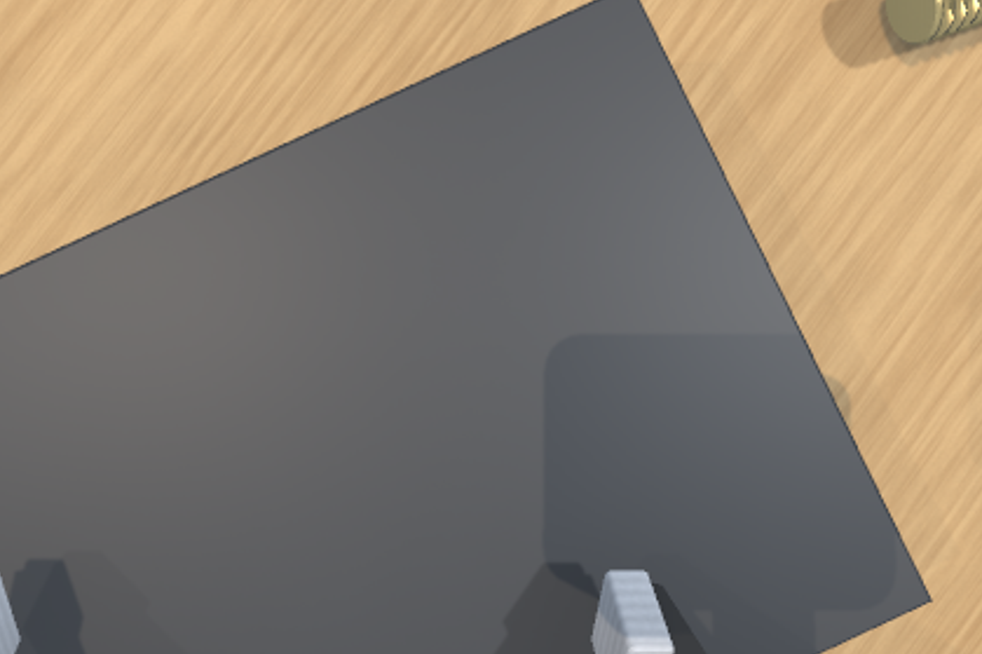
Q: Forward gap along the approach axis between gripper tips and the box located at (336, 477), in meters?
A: 0.017 meters.
